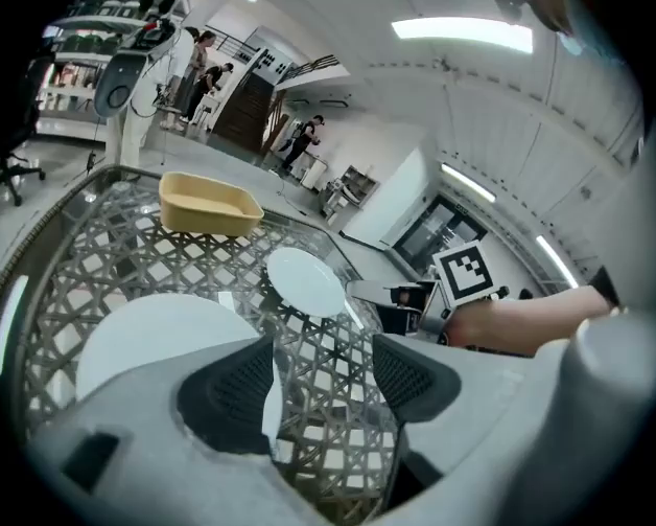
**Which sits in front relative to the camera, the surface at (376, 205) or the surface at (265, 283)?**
The surface at (265, 283).

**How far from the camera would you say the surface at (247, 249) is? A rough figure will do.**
25 centimetres.

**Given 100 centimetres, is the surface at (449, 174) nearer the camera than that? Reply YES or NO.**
NO.

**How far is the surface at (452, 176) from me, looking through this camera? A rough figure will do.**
292 centimetres.

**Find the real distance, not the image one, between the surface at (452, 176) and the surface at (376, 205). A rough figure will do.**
220 centimetres.

